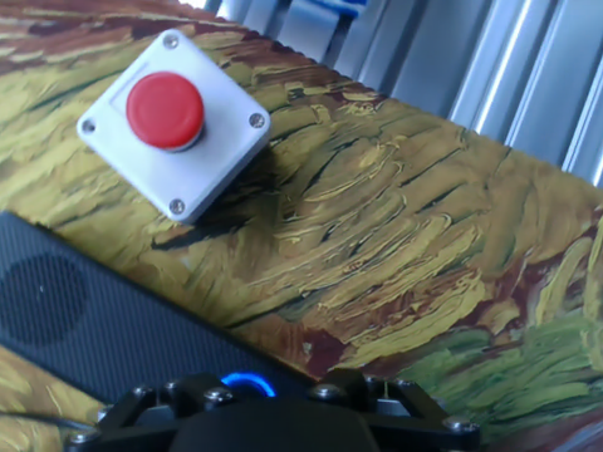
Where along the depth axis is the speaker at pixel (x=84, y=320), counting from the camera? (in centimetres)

27.9 centimetres.

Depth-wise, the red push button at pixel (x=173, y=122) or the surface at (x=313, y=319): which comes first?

The red push button at pixel (x=173, y=122).

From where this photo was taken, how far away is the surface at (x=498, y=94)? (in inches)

14.0 inches.

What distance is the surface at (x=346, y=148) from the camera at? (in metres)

0.345 metres.

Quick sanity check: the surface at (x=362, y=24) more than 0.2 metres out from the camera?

Yes.

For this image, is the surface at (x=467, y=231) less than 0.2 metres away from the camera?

No.

